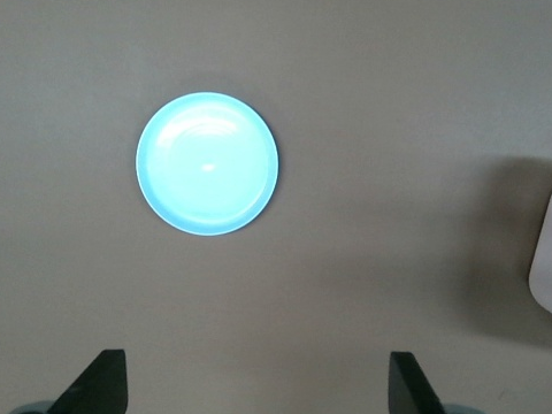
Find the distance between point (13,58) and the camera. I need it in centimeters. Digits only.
59.0
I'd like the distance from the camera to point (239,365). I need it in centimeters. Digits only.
63.3
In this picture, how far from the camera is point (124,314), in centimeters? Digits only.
62.8
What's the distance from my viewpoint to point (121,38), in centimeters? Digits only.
58.5
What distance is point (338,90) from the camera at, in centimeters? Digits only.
58.8
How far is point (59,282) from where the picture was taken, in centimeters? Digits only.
62.4
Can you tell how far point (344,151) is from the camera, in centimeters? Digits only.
59.7
